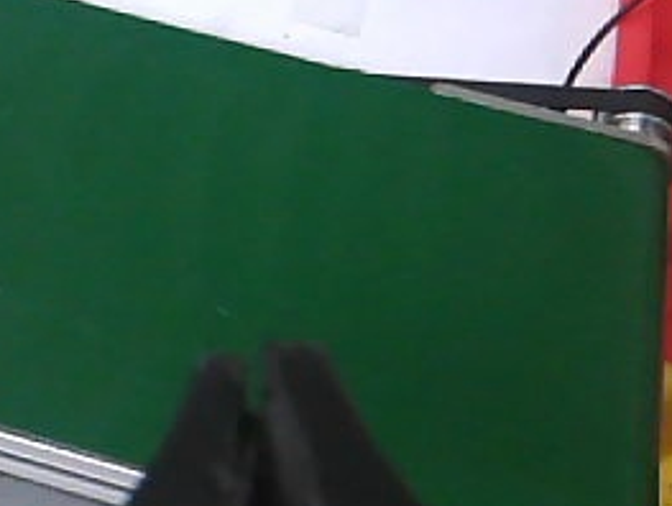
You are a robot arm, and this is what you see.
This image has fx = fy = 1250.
farther-by the point at (226, 57) vs the point at (180, 494) (cm): 29.9
distance from camera to the point at (177, 123) (cm): 37.0
viewer distance to the point at (530, 236) (cm): 36.7
front-most of the point at (463, 3), the point at (67, 486): point at (67, 486)
estimated depth of the point at (42, 134) (cm): 36.0
the point at (67, 486) ↔ the point at (177, 123) distance (cm): 11.1
